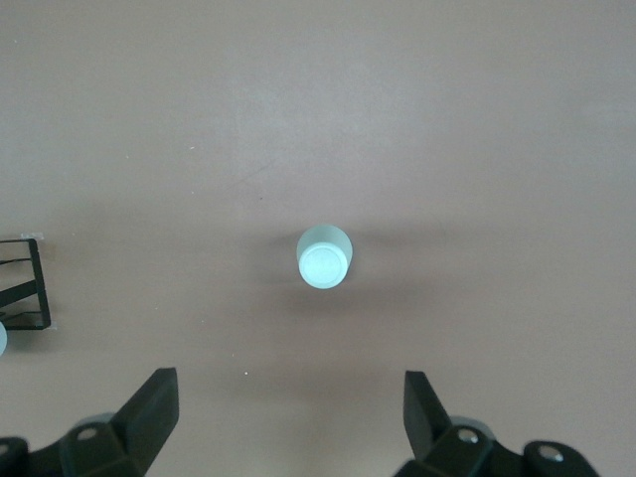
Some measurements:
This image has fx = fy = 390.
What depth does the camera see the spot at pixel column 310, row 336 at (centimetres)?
54.8 cm
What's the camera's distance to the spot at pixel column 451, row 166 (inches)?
19.8 in
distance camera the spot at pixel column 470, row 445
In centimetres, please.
10.0 cm
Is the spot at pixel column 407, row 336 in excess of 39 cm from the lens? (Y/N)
Y
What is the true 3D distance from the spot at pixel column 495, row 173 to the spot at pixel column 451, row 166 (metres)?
0.058 m
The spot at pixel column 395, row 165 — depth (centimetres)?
50.4 cm
